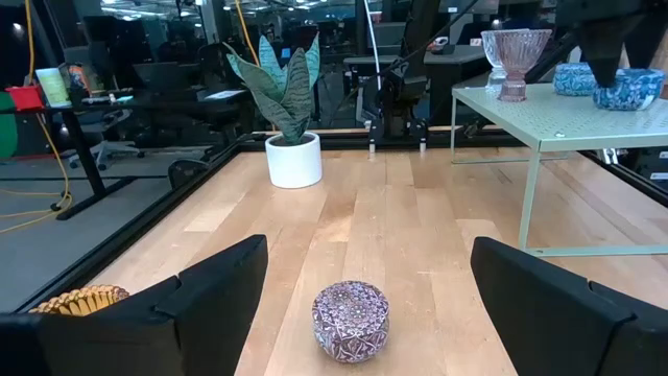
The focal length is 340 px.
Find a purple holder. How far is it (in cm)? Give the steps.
Pixel: (351, 321)
Opposite edges: (313, 322), (388, 322)
Span in the image = 388 − 313 = 75 px
Real span ≈ 6.0 cm
Depth = focal length × real span / span in the image = 340 × 6.0 / 75 = 27.2 cm
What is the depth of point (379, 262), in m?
0.387
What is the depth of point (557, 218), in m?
0.449
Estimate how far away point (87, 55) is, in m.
2.470
